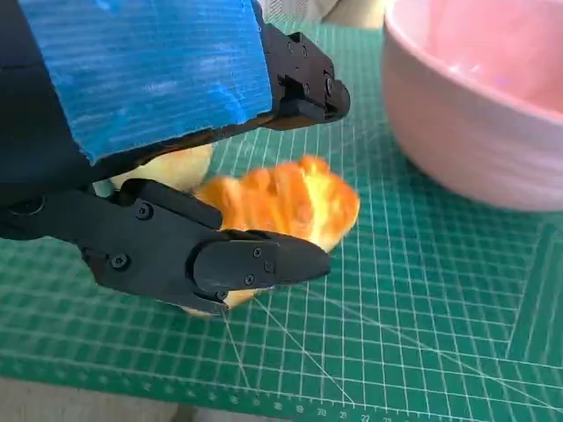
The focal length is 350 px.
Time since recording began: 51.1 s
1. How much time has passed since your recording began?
51.1 seconds have passed since the recording began.
2. I need to know if the bread at x=281, y=198 is closer than 400 mm to the camera. (yes/no)
yes
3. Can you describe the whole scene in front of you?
My black gripper, with blue tape on one finger, reaches in from the left over a green cutting mat with white grid lines. An orange, croissant-like item lies by the fingers, with a pale rounded item partly hidden behind them. A pink bowl stands at the upper right.
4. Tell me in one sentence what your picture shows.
It shows my black gripper over a green gridded mat, with an orange croissant-like item near its fingers and a pink bowl to the right.
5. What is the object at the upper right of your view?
It is a pink bowl.
